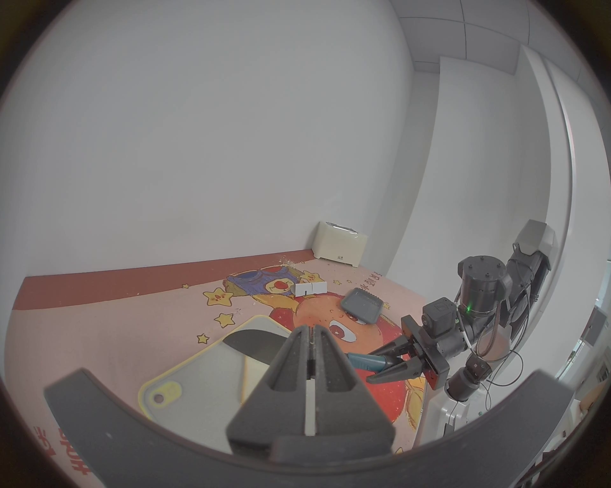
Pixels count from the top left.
Question: Which has more distance from the camera: the surface at (170,277) or the surface at (221,336)?
Answer: the surface at (170,277)

Question: Depth to the surface at (367,347), please. I need it in inches.
Answer: around 12 in

Question: Looking at this photo, what's the depth of the surface at (431,220) (inches)?
Answer: around 42 in

Question: What is the distance between the camera and the surface at (307,307) (inches)?
Answer: around 15 in

Question: The surface at (170,277) and the surface at (184,149): distance (inches)?
Answer: around 11 in

Question: Identify the one closer to the camera: the surface at (184,149) or the surface at (290,275).
Answer: the surface at (184,149)

Question: So how far is the surface at (290,275) from the surface at (221,336) (inches)?
Answer: around 12 in

Question: Please compute the straight-line distance between the surface at (367,347) and the surface at (431,220). I need it in inches.
Answer: around 47 in

